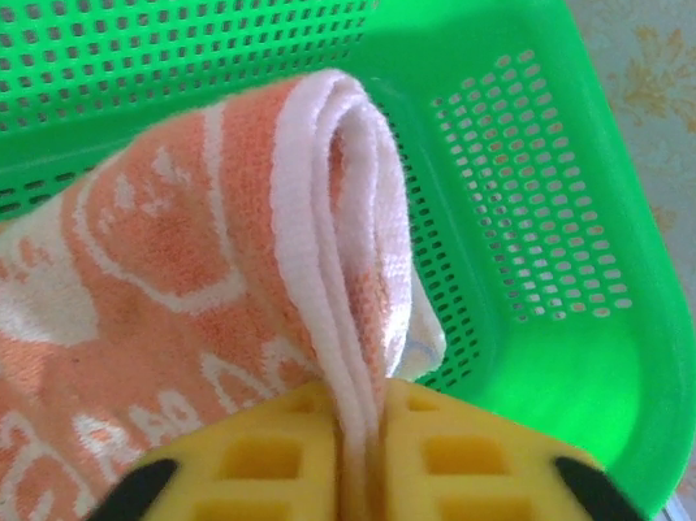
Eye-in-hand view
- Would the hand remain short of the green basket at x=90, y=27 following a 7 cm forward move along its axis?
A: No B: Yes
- B: Yes
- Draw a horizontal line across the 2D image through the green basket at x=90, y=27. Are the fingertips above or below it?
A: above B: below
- B: below
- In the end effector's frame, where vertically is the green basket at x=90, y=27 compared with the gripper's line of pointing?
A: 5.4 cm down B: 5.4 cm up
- B: 5.4 cm up
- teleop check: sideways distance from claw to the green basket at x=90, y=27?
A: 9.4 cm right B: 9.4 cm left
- B: 9.4 cm left
